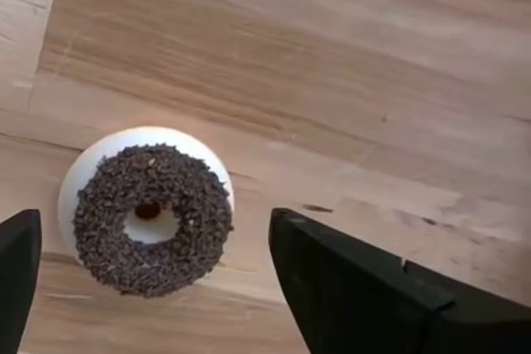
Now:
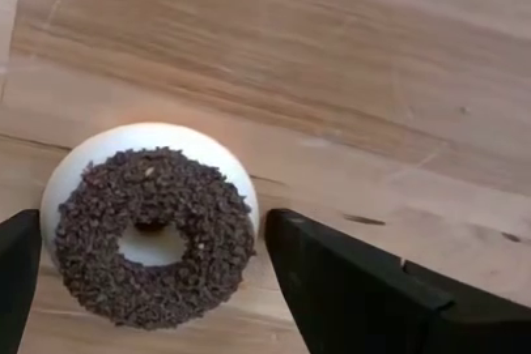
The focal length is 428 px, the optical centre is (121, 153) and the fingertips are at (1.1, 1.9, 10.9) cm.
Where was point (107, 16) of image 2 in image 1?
[116, 44]
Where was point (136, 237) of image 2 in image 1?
[137, 220]
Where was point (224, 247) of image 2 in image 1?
[208, 223]
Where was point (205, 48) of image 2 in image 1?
[191, 70]
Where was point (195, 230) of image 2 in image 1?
[186, 209]
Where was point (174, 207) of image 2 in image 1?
[171, 190]
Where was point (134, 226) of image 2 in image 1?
[135, 211]
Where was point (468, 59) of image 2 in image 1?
[385, 81]
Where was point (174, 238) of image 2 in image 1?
[169, 218]
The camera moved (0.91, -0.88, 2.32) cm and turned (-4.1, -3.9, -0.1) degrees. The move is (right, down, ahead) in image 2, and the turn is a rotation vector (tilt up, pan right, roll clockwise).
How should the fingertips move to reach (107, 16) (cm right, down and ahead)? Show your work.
Same point in image 1: (116, 44)
Lens distortion: small
Without the rotation = (116, 44) rotated by (4.1, 3.9, 0.1) degrees = (146, 11)
Disparity in x = 146 − 107 = 39 px
Pixels from centre = 146 − 121 = 25 px
Depth = (focal length × move right − pixels from centre × move ahead) / disparity = (428 × 0.91 − 25 × 2.32) / 39 = (389.48 − 58) / 39 = 331.48 / 39 = 8.5 cm
Right of the camera = (x − centre x) × depth / focal length = (107 − 121) × 8.5 / 428 = -0.3 cm
Down from the camera = (y − centre y) × depth / focal length = (16 − 153) × 8.5 / 428 = -2.7 cm
Offset = (right, down, depth) − fingertips = (-0.3, -2.7, 8.5) − (1.1, 1.9, 10.9) = (-1.4, -4.6, -2.4) cm
Is that point where the fingertips would close? no
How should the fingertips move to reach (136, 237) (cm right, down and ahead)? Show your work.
Same point in image 1: (137, 220)
Lens distortion: small
Without the rotation = (137, 220) rotated by (4.1, 3.9, 0.1) degrees = (166, 189)
Disparity in y = 189 − 237 = -48 px
Pixels from centre = 189 − 153 = 36 px
Depth = (focal length × move down − pixels from centre × move ahead) / disparity = (428 × (-0.88) − 36 × 2.32) / (-48) = (-376.64 − 83.52) / (-48) = -460.16 / (-48) = 9.6 cm
Right of the camera = (x − centre x) × depth / focal length = (136 − 121) × 9.6 / 428 = 0.3 cm
Down from the camera = (y − centre y) × depth / focal length = (237 − 153) × 9.6 / 428 = 1.9 cm
Offset = (right, down, depth) − fingertips = (0.3, 1.9, 9.6) − (1.1, 1.9, 10.9) = (-0.8, 0.0, -1.3) cm
Is that point where the fingertips would close? yes
